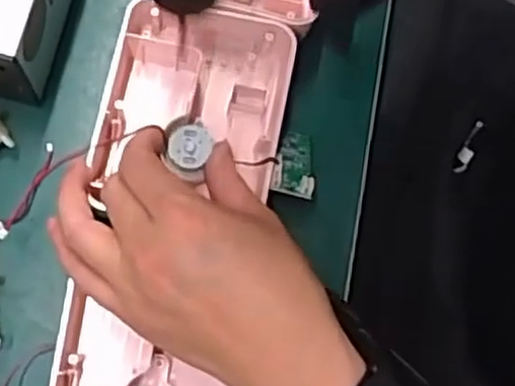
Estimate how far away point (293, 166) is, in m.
0.400
